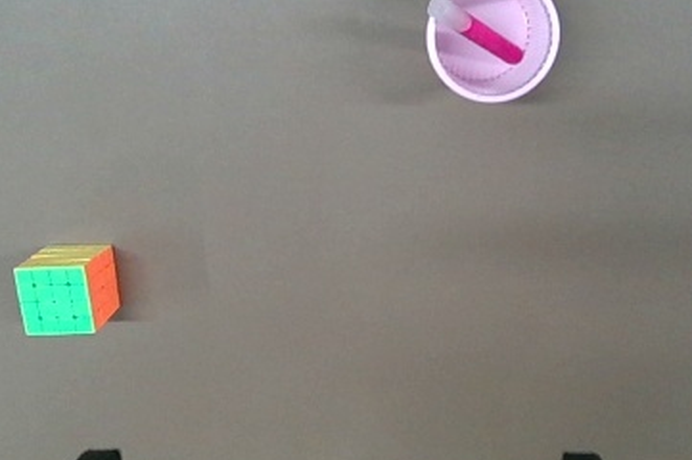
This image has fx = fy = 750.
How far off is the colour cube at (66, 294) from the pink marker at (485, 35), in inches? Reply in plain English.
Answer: The 3D distance between the pink marker and the colour cube comes to 15.3 inches.
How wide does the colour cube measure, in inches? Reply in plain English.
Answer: The colour cube has a width of 3.2 inches.
